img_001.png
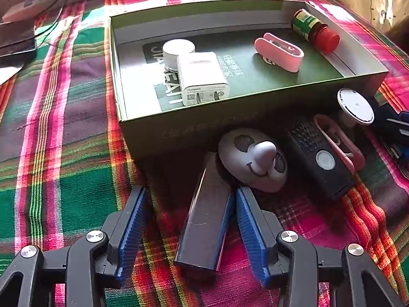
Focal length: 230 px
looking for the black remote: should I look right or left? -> right
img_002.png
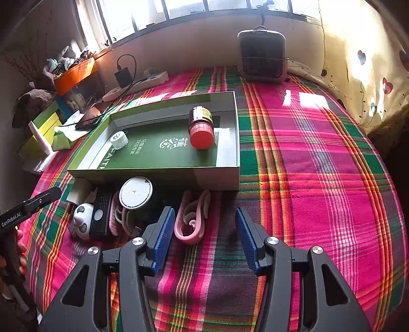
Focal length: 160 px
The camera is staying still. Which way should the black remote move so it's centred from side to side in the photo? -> right
